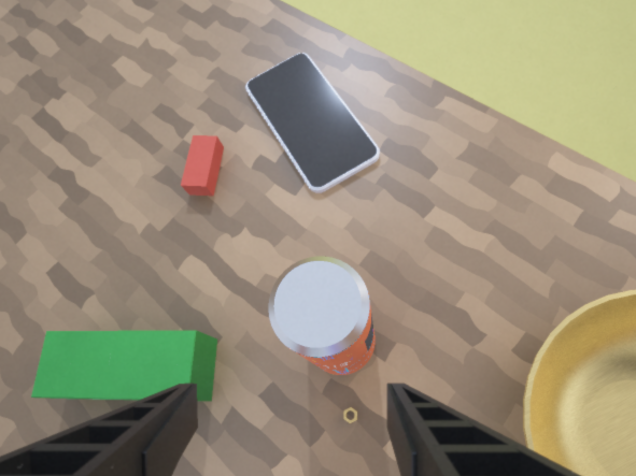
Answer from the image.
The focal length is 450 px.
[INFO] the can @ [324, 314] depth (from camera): 22.6 centimetres
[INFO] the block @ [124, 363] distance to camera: 32.2 centimetres
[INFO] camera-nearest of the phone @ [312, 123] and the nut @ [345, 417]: The nut
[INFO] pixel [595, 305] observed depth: 28.5 centimetres
